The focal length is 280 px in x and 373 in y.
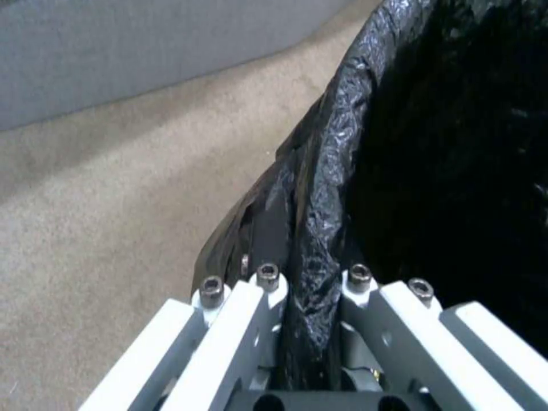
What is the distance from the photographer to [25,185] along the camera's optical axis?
1.334 feet

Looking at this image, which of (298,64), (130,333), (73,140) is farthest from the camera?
(298,64)

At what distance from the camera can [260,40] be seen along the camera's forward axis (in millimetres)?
582

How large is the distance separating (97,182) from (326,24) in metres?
0.631

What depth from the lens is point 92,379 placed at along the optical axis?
1.114 ft

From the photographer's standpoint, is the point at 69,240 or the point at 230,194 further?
the point at 230,194

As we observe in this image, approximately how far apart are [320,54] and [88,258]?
60.7 centimetres

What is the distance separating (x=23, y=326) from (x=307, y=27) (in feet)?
2.201

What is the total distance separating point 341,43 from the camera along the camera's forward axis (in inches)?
29.63

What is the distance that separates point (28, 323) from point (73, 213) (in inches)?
4.76

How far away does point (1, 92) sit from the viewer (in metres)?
0.378

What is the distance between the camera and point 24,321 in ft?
1.135

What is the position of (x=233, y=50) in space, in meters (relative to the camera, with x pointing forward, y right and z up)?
(0.552, -0.084, 0.234)

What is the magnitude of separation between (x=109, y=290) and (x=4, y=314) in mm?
116

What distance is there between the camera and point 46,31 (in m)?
0.345

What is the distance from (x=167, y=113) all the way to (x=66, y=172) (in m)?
0.176

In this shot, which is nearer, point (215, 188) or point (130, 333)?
point (130, 333)

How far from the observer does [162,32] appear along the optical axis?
1.417ft

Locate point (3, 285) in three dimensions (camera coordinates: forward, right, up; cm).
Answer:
(35.6, -35.2, -7.6)

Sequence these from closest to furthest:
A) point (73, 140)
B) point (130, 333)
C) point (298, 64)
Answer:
point (130, 333) < point (73, 140) < point (298, 64)

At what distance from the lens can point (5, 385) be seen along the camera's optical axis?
320mm

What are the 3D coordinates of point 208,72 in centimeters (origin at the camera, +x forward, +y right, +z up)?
(55.4, -13.3, 20.2)
